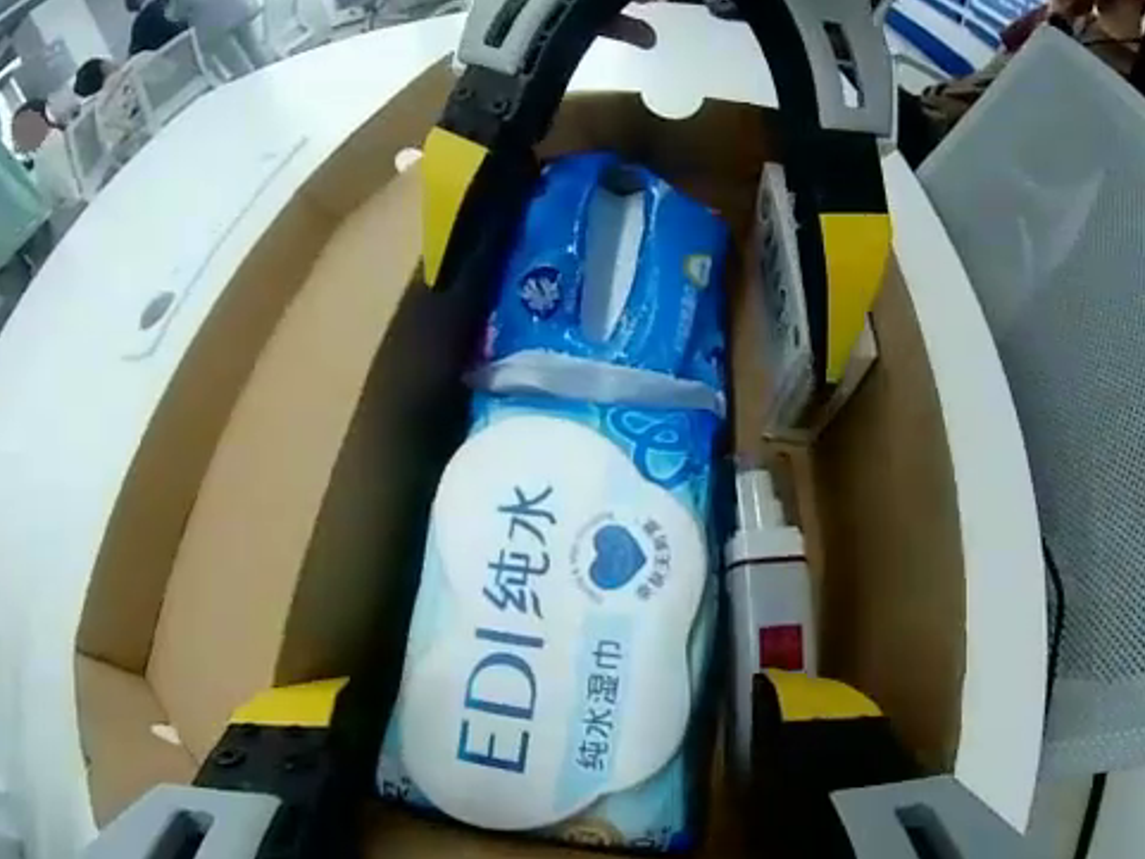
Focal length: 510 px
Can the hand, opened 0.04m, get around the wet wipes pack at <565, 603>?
No.

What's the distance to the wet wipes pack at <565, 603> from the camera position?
That's 5in.

